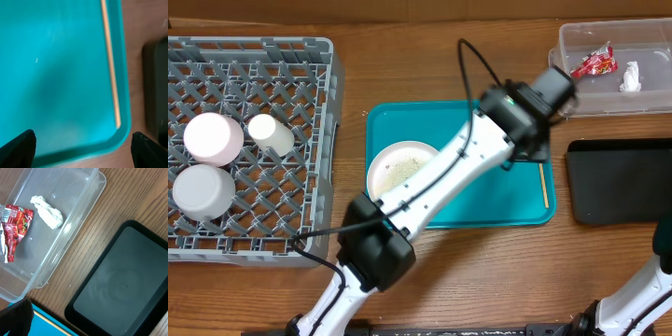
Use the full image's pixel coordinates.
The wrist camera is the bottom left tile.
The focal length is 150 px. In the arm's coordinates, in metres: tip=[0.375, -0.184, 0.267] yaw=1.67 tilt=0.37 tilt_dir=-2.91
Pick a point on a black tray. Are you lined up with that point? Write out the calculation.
Black tray: at (131, 273)
Spot straight below the gripper: (110, 259)
Offset right in the picture ≈ 0.050 m
Offset up in the picture ≈ -0.033 m
Picture right, in the arm's axes = (cos(yaw), sin(yaw)) = (cos(1.67), sin(1.67)) = (-0.099, 0.995)
Picture up, in the arm's axes = (-sin(yaw), cos(yaw)) = (-0.995, -0.099)
Move = offset right × picture right + offset up × picture up = 0.050 × (-0.099, 0.995) + (-0.033) × (-0.995, -0.099) = (0.028, 0.053) m
Target = tip + move = (0.375, -0.184) + (0.028, 0.053) = (0.403, -0.131) m
Length of the move = √(0.028² + 0.053²) = 0.060 m
Lined up (within 0.02 m)? 0.060 ≥ 0.02, so no
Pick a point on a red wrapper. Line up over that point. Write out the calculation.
Red wrapper: at (15, 226)
Spot straight below the gripper: (110, 259)
Offset right in the picture ≈ -0.222 m
Offset up in the picture ≈ 0.076 m
Picture right, in the arm's axes = (cos(yaw), sin(yaw)) = (cos(1.67), sin(1.67)) = (-0.099, 0.995)
Picture up, in the arm's axes = (-sin(yaw), cos(yaw)) = (-0.995, -0.099)
Move = offset right × picture right + offset up × picture up = -0.222 × (-0.099, 0.995) + 0.076 × (-0.995, -0.099) = (-0.054, -0.228) m
Target = tip + move = (0.375, -0.184) + (-0.054, -0.228) = (0.321, -0.412) m
Length of the move = √((-0.054)² + (-0.228)²) = 0.234 m
Lined up before moving (within 0.02 m)? 0.234 ≥ 0.02, so no
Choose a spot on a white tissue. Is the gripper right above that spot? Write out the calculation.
White tissue: at (47, 211)
Spot straight below the gripper: (110, 259)
Offset right in the picture ≈ -0.138 m
Offset up in the picture ≈ 0.108 m
Picture right, in the arm's axes = (cos(yaw), sin(yaw)) = (cos(1.67), sin(1.67)) = (-0.099, 0.995)
Picture up, in the arm's axes = (-sin(yaw), cos(yaw)) = (-0.995, -0.099)
Move = offset right × picture right + offset up × picture up = -0.138 × (-0.099, 0.995) + 0.108 × (-0.995, -0.099) = (-0.094, -0.148) m
Target = tip + move = (0.375, -0.184) + (-0.094, -0.148) = (0.281, -0.332) m
Length of the move = √((-0.094)² + (-0.148)²) = 0.175 m
Lined up (within 0.02 m)? 0.175 ≥ 0.02, so no
